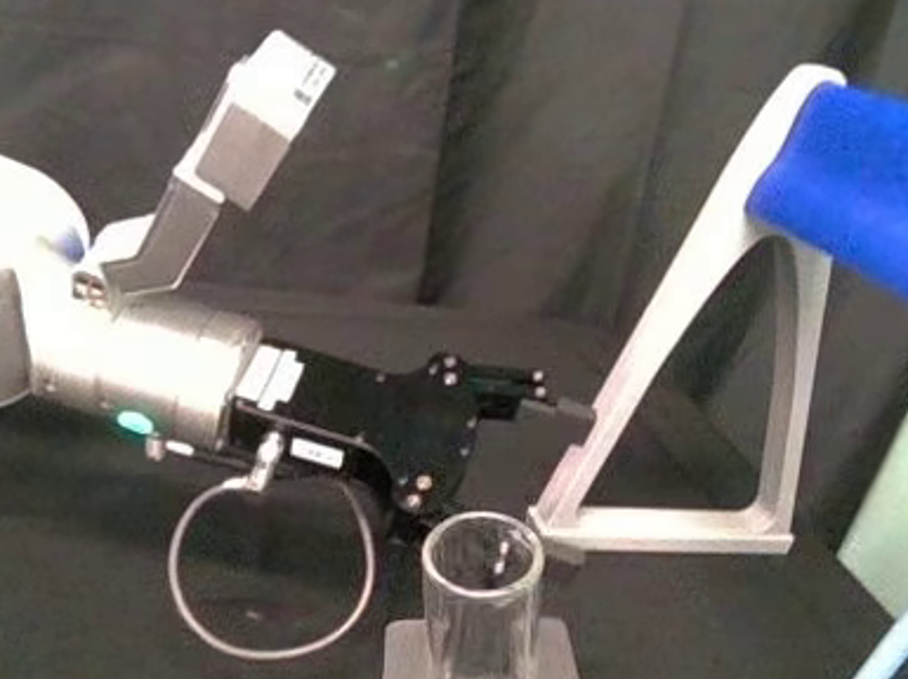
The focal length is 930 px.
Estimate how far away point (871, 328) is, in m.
0.865
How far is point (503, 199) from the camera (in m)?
0.826
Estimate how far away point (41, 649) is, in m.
0.389
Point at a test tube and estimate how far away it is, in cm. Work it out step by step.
Position in the image: (484, 557)
Endpoints: (430, 674), (536, 674)
Size in pixels = 536 - 430 = 106 px
Actual size ≈ 1.8 cm
Distance from the camera = focal length * actual size / size in pixels = 930 * 1.8 / 106 = 15.8 cm
